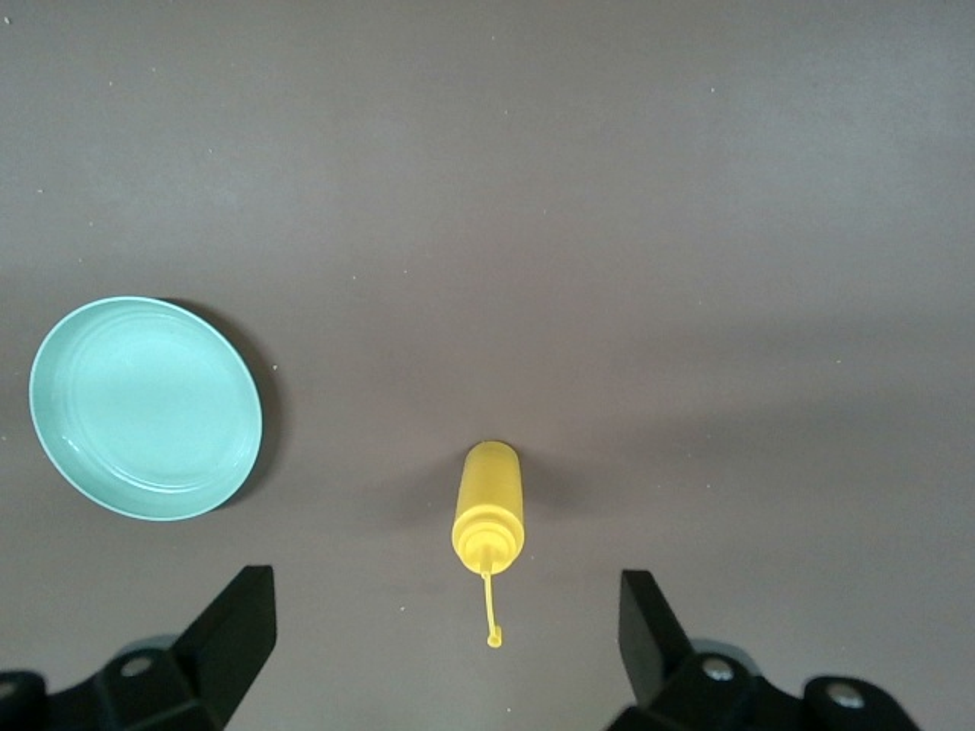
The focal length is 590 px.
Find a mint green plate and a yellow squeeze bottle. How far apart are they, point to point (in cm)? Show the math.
Mint green plate: at (143, 399), depth ~ 51.5 cm
Yellow squeeze bottle: at (489, 524), depth ~ 37.9 cm
Offset across the image ~ 31.3 cm
Depth offset = 51.5 - 37.9 = 13.6 cm
Distance = sqrt(offset across the image**2 + depth offset**2) = sqrt(31.3**2 + 13.6**2) = 34.1 cm
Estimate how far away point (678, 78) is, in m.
0.448
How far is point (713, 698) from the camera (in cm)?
9.6
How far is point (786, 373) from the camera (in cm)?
49.7
